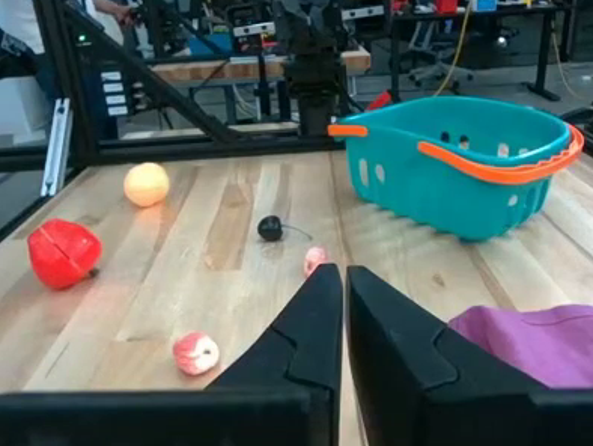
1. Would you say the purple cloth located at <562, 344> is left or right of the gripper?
right
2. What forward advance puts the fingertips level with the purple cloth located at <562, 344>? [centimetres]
16.8 centimetres
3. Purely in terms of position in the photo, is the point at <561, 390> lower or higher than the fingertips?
lower
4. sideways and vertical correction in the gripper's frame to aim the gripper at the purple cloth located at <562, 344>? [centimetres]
right: 15.3 centimetres and down: 14.2 centimetres
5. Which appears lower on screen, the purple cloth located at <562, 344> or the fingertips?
the purple cloth located at <562, 344>
